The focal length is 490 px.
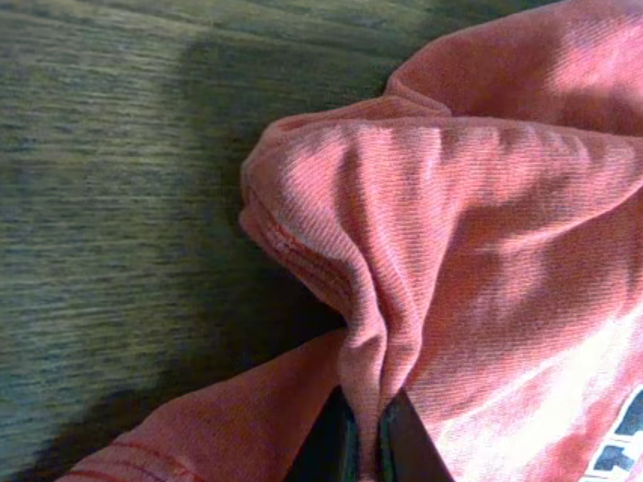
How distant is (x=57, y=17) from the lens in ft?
0.288

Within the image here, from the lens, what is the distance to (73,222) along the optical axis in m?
0.093

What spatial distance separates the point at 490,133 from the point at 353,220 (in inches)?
1.34

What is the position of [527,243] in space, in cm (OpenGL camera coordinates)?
(4.5, 0.0, -10.3)

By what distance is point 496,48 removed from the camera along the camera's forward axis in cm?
10.8

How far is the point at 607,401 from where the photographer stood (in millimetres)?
128

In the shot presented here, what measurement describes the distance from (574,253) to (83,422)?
108mm

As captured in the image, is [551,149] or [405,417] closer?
[405,417]

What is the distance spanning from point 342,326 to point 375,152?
4.5cm

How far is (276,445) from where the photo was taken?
9.9cm

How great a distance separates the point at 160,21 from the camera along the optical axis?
9.3cm

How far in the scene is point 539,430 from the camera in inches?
4.90

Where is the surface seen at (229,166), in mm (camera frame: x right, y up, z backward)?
(-18, 15, -102)

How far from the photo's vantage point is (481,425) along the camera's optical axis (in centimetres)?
11.7

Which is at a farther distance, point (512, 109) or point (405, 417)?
point (512, 109)

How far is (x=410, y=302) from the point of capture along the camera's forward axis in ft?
0.315

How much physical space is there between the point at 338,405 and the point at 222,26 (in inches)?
2.93

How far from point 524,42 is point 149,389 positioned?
11.0 centimetres

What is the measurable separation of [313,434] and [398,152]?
5.1 cm

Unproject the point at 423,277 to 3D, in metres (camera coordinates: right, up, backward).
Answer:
(0.021, -0.008, -0.098)
